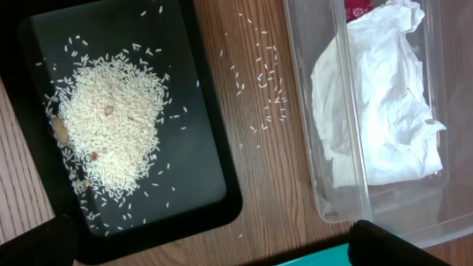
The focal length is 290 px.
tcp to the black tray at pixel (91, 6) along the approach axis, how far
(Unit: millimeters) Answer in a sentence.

The approach-axis offset between the TCP and the black tray at pixel (91, 6) is 246 millimeters.

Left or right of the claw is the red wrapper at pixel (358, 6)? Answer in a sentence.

With the gripper as reference, the red wrapper at pixel (358, 6) sits to the right.

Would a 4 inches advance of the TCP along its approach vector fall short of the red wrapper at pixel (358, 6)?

Yes.

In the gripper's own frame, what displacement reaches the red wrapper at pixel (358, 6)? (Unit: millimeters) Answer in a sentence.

In the end effector's own frame, reaching the red wrapper at pixel (358, 6) takes a move of 149 millimeters right, 58 millimeters up and 248 millimeters forward.

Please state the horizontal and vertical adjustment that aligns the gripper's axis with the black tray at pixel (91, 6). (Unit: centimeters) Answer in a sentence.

To center the black tray at pixel (91, 6) on the tool axis, the gripper moves 12.6 centimeters left and 5.8 centimeters up.

